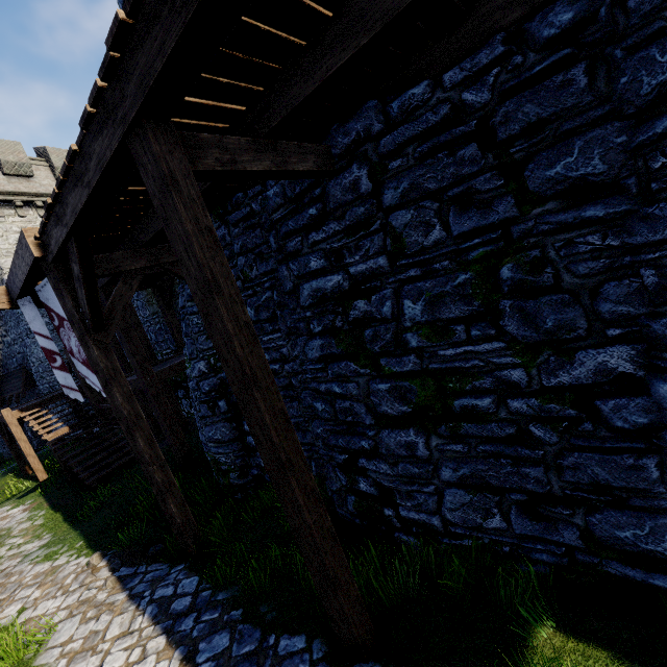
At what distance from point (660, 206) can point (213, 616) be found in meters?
6.83

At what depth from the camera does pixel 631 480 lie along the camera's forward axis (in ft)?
9.98

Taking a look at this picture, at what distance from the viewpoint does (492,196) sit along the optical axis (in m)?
3.36

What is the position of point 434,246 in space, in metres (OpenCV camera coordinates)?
(1.16, -1.00, 3.83)

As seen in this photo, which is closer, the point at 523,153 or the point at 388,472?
the point at 523,153

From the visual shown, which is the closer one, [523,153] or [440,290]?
[523,153]

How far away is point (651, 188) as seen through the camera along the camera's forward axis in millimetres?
2660

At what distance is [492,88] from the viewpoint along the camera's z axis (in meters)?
3.17

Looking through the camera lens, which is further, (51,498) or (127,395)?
(51,498)

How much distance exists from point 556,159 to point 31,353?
24.1m

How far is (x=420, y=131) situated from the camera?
3604 millimetres

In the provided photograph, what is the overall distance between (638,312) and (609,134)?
1.50m

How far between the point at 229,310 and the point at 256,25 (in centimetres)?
215

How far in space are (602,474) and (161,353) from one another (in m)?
16.5

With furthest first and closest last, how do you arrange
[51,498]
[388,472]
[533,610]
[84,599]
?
[51,498] > [84,599] > [388,472] > [533,610]

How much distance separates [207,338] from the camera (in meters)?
6.98

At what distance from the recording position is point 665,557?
118 inches

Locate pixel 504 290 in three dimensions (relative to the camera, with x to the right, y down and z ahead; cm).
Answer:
(176, -44, 342)

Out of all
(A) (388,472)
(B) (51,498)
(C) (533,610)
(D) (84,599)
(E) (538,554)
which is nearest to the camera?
(C) (533,610)

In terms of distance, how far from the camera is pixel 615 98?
2.71 meters

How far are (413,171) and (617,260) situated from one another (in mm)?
2145

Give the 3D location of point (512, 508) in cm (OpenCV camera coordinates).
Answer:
(203, 199, 380)

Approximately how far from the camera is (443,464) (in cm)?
411
